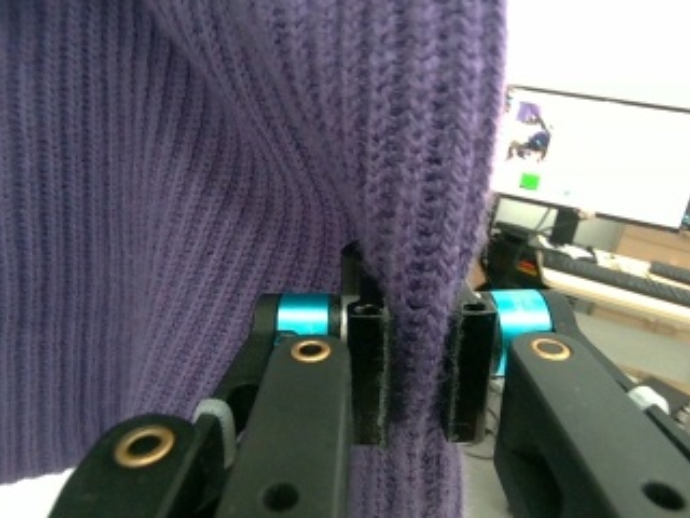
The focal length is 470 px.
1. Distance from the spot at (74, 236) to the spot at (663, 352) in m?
About 1.897 m apart.
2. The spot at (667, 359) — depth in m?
1.597 m, roughly.
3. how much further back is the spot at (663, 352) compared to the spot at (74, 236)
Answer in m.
Something like 1.443 m.
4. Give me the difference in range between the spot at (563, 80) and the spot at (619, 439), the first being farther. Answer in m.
Around 2.612 m, I think.
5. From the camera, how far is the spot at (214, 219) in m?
It's about 0.114 m away.
